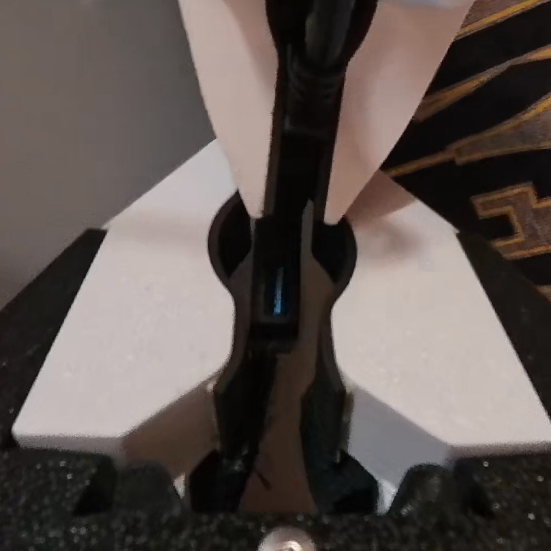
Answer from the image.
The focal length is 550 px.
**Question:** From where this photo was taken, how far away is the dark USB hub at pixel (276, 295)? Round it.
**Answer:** 11 cm

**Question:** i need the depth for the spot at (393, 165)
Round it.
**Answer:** 19 cm

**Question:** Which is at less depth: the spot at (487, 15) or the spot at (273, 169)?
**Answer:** the spot at (273, 169)

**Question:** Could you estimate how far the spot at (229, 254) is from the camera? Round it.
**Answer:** 10 cm

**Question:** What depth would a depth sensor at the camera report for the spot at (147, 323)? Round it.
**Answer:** 8 cm

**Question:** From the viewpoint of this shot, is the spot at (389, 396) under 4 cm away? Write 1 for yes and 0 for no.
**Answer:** 0

